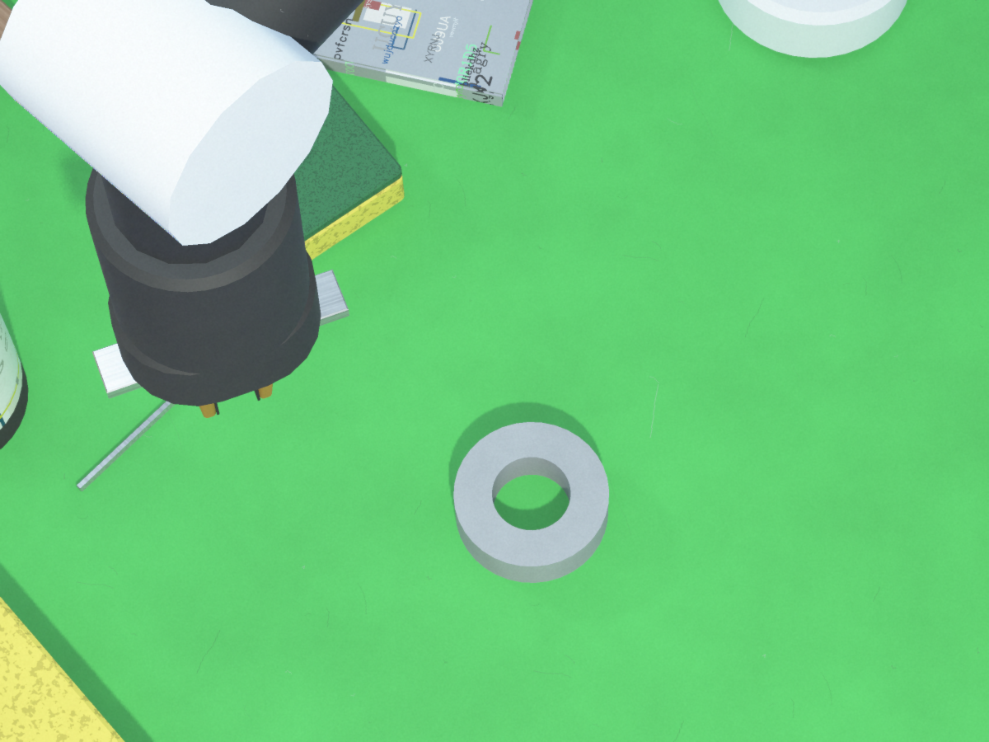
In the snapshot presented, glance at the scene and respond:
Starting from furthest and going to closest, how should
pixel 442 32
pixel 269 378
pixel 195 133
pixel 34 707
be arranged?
pixel 442 32
pixel 34 707
pixel 269 378
pixel 195 133

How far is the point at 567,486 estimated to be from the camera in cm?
111.5

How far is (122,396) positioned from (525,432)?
0.567 feet

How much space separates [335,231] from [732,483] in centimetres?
20.1

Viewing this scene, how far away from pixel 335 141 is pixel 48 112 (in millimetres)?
369

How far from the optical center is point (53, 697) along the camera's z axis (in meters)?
1.054

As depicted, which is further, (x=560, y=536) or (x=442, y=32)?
(x=442, y=32)

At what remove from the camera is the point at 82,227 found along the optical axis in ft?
3.878

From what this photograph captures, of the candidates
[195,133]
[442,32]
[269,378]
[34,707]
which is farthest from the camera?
[442,32]

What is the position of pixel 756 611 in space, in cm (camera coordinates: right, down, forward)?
(10.6, 9.7, 110.3)

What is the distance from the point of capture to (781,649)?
1096mm

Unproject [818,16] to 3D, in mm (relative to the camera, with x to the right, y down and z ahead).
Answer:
(140, -153, 1179)

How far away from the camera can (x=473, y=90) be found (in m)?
1.196

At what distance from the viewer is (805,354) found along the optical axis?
114.9cm

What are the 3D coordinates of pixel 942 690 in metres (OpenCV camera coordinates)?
(0.179, 0.127, 1.087)

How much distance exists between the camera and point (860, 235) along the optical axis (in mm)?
1172

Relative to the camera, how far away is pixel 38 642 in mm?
1065

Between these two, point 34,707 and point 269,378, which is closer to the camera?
point 269,378

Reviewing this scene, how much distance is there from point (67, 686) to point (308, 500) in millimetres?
133

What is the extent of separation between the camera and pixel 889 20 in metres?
1.202

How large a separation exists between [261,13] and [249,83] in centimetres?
3.1

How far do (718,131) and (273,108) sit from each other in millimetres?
432

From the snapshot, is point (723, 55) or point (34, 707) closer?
point (34, 707)
